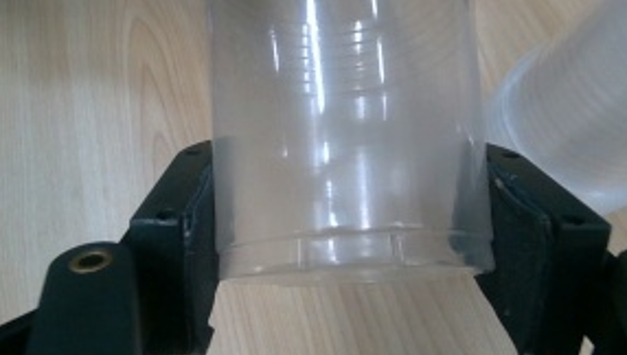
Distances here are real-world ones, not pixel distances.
**Question:** How far does the point at column 479, row 5 sit from the point at column 202, row 321?
**Answer:** The point at column 202, row 321 and the point at column 479, row 5 sit about 315 millimeters from each other.

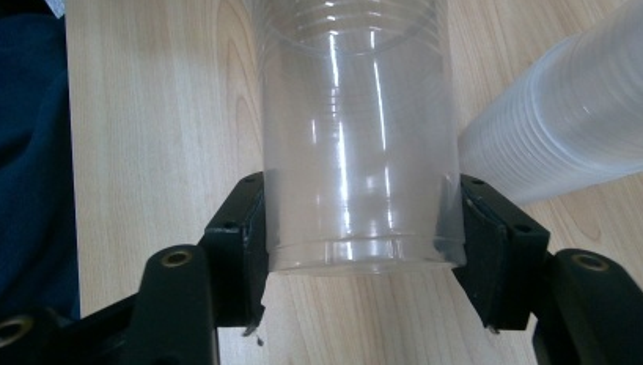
**Question:** How far does the point at column 417, row 10 sit from the point at column 11, row 272?
**Answer:** The point at column 11, row 272 and the point at column 417, row 10 sit about 315 millimeters from each other.

